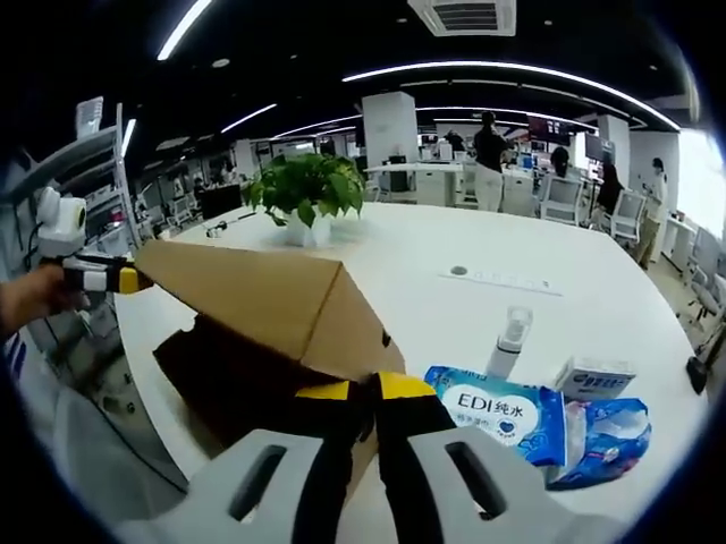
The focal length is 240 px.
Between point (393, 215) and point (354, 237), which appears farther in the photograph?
point (393, 215)

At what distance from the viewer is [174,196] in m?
4.306

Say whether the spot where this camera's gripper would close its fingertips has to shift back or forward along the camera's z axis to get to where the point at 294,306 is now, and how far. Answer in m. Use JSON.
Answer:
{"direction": "back", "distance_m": 0.048}

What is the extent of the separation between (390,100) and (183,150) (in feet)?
17.299

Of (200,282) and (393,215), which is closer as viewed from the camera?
(200,282)

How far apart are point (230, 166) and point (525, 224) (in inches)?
264.02

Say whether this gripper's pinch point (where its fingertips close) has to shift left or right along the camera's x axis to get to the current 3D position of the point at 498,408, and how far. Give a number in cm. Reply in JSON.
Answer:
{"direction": "right", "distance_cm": 12.4}

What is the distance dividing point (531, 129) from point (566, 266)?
2.697 meters

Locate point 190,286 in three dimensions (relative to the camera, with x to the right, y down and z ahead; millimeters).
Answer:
(-95, 10, 104)

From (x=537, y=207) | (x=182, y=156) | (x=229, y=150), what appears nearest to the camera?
(x=537, y=207)

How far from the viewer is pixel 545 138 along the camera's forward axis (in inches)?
76.86

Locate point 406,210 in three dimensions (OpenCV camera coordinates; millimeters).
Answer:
(181, -249, 1000)

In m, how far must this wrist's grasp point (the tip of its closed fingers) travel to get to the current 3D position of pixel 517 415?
0.175

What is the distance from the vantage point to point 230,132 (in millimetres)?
4952

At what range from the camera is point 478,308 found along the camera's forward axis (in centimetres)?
38.8

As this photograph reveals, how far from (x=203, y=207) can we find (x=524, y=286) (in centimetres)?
320.3

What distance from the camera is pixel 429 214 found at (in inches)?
36.07

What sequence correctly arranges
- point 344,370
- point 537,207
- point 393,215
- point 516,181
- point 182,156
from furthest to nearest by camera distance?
1. point 182,156
2. point 516,181
3. point 537,207
4. point 393,215
5. point 344,370

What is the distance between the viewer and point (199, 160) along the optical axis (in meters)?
4.588

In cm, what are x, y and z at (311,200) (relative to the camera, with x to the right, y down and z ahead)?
(-14.5, -18.6, 62.5)

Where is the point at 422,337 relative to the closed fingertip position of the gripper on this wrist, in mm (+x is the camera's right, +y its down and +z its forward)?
(78, 51, 222)

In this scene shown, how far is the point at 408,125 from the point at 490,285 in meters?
5.705

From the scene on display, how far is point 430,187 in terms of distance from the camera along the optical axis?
2964 mm

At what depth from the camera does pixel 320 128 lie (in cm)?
541.1

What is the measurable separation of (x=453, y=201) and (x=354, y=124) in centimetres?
377.2

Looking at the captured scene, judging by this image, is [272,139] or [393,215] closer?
[393,215]

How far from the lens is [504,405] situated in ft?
0.611
